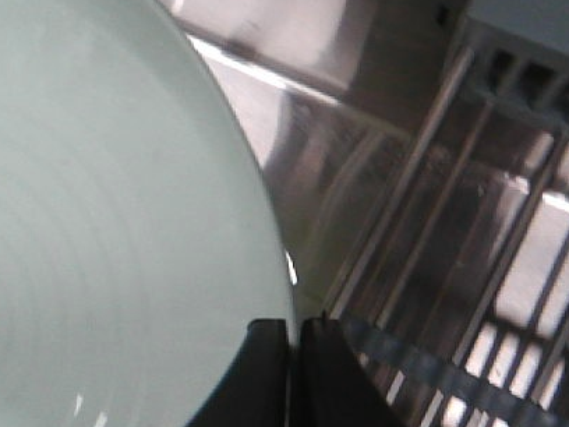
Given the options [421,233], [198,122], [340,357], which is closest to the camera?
[340,357]

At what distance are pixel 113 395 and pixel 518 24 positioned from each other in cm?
18.3

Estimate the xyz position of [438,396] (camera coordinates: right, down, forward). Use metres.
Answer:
(0.064, 0.076, 0.290)

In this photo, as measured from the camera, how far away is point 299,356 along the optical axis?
103 millimetres

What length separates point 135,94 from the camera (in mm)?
141

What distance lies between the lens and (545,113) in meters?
0.283

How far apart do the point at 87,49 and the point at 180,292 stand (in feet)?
0.178

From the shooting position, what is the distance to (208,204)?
139mm

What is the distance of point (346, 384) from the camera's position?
9.3 cm

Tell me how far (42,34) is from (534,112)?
206mm

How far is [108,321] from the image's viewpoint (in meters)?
0.149

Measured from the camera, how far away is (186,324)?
145 millimetres

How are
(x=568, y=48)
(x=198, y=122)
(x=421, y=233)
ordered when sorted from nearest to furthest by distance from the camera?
(x=198, y=122) → (x=568, y=48) → (x=421, y=233)

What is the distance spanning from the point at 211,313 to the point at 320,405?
57 mm

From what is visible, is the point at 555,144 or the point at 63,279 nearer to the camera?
the point at 63,279

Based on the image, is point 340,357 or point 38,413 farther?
point 38,413

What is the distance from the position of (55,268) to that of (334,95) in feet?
1.002

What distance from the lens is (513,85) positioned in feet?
0.894

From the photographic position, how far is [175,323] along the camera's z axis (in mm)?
145

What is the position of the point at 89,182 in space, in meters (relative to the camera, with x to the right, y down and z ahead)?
(-0.041, -0.007, 0.147)

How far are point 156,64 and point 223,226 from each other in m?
0.035

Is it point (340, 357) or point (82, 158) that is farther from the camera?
point (82, 158)

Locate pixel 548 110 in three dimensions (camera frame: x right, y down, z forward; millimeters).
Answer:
(108, -42, 281)
